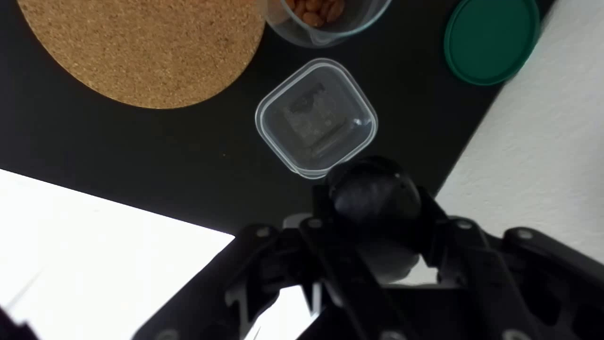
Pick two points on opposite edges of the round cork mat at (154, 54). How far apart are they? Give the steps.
Physical size ≈ 16.0 cm
Edge pixels: (50, 54), (254, 54)
Size in the image = 254 - 50 = 204 px
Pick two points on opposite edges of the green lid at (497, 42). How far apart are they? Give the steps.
Physical size ≈ 9.1 cm
Edge pixels: (443, 42), (536, 42)
Size in the image = 536 - 443 = 93 px
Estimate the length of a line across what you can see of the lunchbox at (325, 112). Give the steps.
Physical size ≈ 9.3 cm
Edge pixels: (274, 152), (359, 87)
Size in the image = √((359 - 274)² + (152 - 87)²) = 107 px
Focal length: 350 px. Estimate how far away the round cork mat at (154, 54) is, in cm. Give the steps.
Distance from the camera = focal length · physical size / size in the image = 350 · 16.0 / 204 = 27.5 cm
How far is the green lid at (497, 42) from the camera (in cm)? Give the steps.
Distance from the camera = focal length · physical size / size in the image = 350 · 9.1 / 93 = 34.2 cm
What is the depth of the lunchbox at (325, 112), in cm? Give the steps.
Distance from the camera = focal length · physical size / size in the image = 350 · 9.3 / 107 = 30.4 cm
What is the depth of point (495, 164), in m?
0.336
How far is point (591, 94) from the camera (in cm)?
27.0
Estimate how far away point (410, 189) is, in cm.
14.7
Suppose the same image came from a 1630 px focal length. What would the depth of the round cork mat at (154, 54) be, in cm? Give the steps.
Distance from the camera = focal length · physical size / size in the image = 1630 · 16.0 / 204 = 127.8 cm
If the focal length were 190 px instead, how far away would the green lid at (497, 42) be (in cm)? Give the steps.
Distance from the camera = focal length · physical size / size in the image = 190 · 9.1 / 93 = 18.6 cm
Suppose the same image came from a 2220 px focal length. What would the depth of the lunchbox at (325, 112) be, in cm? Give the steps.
Distance from the camera = focal length · physical size / size in the image = 2220 · 9.3 / 107 = 193.0 cm
